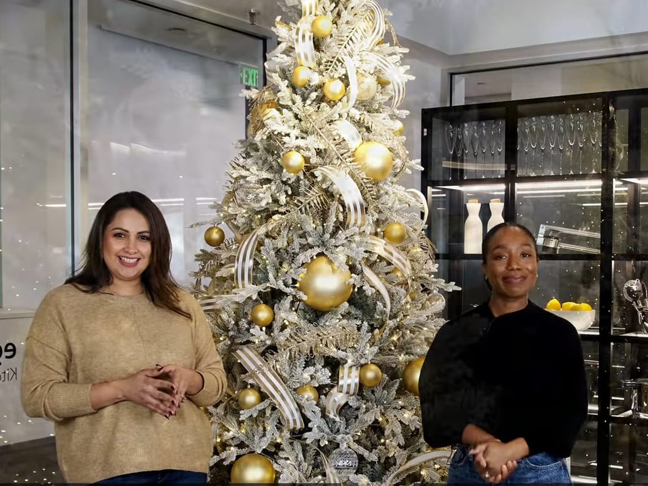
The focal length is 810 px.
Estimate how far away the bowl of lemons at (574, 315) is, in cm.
245.7
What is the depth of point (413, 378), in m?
2.38
